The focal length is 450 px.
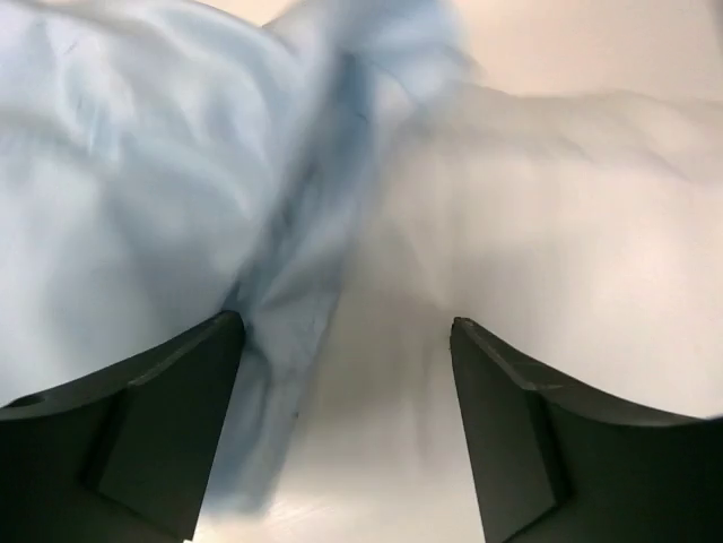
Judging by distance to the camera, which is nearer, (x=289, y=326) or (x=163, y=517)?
(x=163, y=517)

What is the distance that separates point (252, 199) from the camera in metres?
0.158

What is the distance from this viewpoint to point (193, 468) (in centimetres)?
11.1

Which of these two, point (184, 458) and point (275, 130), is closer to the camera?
point (184, 458)

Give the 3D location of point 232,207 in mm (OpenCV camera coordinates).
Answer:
(-46, -24, 159)

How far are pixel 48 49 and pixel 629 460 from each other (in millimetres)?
214

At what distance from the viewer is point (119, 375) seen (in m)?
0.091

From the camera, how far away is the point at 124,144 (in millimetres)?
159

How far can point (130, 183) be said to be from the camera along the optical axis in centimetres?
15.8

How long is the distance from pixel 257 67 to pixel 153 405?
0.128 metres

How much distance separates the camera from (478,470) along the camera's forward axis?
0.378 ft

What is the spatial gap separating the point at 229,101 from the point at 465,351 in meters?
0.123

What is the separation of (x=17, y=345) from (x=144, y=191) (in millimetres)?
65

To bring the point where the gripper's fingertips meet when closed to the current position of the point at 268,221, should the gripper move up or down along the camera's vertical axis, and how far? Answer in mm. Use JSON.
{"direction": "up", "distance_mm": 36}

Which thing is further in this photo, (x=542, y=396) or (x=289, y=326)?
(x=289, y=326)

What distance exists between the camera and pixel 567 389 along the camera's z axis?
8.5 cm

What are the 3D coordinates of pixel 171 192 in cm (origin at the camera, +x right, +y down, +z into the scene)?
(-6.9, -3.0, 16.0)

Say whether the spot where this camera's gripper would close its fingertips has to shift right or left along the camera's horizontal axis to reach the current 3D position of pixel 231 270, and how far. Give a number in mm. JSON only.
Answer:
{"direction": "left", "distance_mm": 39}

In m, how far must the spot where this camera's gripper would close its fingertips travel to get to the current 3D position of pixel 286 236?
0.038

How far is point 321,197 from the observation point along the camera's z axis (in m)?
0.163

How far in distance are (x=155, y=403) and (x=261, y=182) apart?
0.092 m

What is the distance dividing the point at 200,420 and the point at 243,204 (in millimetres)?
77

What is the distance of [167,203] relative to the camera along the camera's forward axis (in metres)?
0.159

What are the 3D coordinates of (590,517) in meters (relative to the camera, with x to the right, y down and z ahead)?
(0.034, 0.035, 0.064)

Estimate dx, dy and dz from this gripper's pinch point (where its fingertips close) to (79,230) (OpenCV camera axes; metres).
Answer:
(-0.092, -0.032, 0.003)
